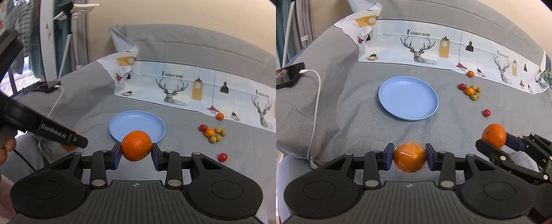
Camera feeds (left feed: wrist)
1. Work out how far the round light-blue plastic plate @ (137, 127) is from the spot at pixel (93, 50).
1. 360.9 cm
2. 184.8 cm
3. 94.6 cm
3.
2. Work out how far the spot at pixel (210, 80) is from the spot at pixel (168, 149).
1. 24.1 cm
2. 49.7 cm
2.
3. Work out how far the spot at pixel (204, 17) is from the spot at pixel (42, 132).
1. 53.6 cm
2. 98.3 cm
2.
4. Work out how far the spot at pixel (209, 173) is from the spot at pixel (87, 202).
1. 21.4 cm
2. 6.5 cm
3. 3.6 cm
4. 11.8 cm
2.
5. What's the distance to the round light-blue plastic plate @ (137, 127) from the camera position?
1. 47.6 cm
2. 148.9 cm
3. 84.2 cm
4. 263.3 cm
1.
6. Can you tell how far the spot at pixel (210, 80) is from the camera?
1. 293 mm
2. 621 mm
2.
